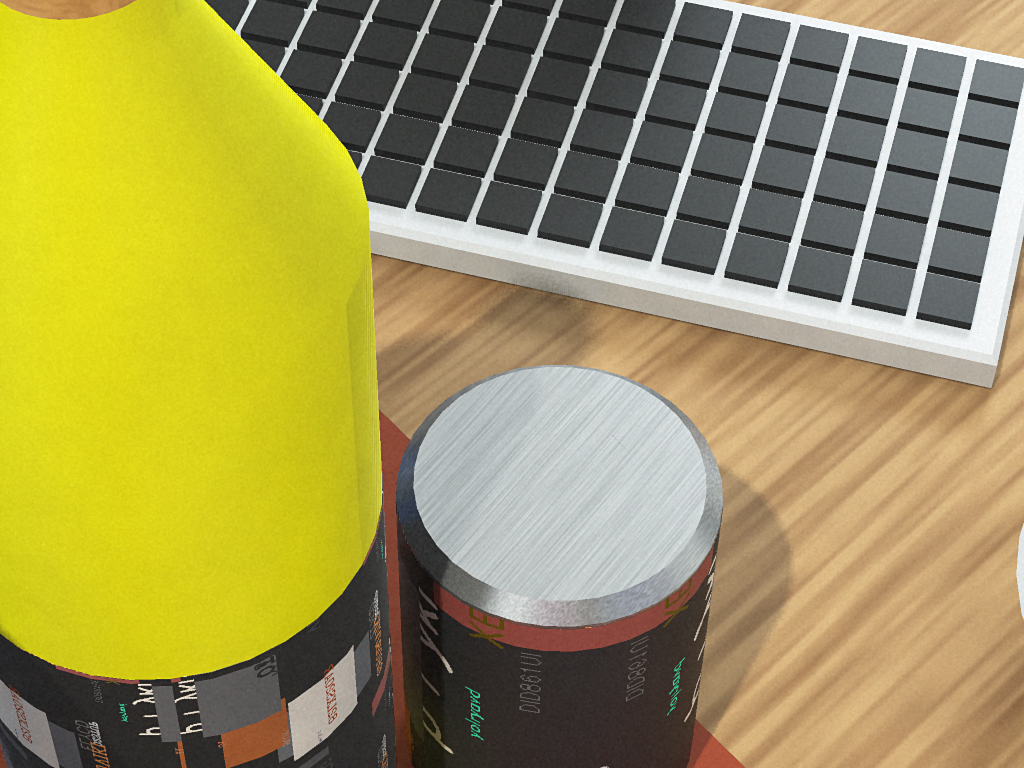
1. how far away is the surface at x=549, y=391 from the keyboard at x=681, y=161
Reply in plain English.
My estimate is 0.197 metres.
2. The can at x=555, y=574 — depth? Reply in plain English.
It's about 0.533 metres away.
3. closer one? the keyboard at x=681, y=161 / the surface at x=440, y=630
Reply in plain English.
It's the surface at x=440, y=630.
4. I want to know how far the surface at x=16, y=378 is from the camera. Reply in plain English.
0.400 metres.
